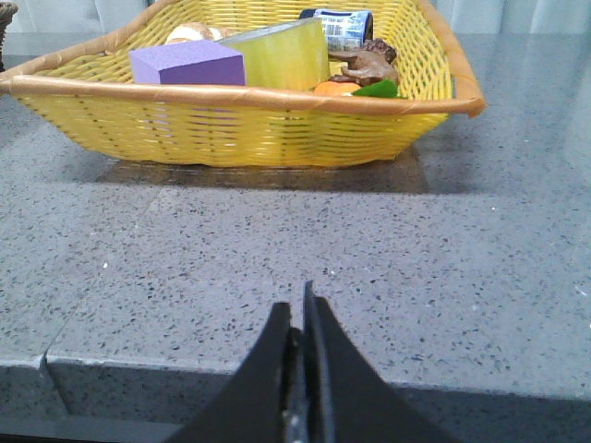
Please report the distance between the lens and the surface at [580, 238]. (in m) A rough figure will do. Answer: 0.25 m
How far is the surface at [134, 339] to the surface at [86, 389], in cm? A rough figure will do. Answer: 3 cm
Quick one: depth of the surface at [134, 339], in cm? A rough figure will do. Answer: 19 cm
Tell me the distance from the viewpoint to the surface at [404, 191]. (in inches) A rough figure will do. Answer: 12 in
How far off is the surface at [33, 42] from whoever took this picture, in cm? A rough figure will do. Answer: 67 cm
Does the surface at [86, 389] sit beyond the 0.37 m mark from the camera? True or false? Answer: false
